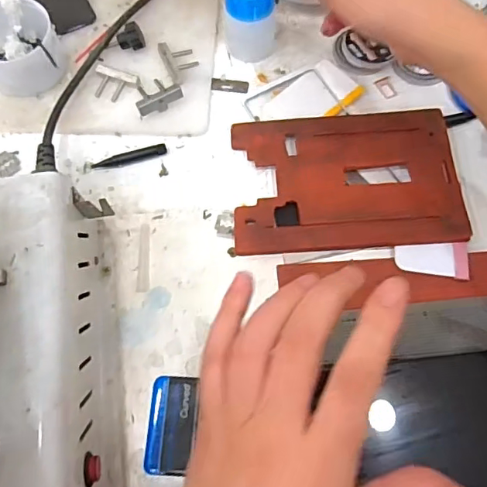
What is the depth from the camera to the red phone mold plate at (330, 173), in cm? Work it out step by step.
Edge pixels: (233, 212), (463, 198)
Actual size across the line of sight ≈ 17.6 cm
Size in pixels = sqrt((463 - 233)^2 + (212 - 198)^2) = 230 px
Focal length ≈ 510 px
Distance = focal length * actual size / size in pixels = 510 * 17.6 / 230 = 39.0 cm
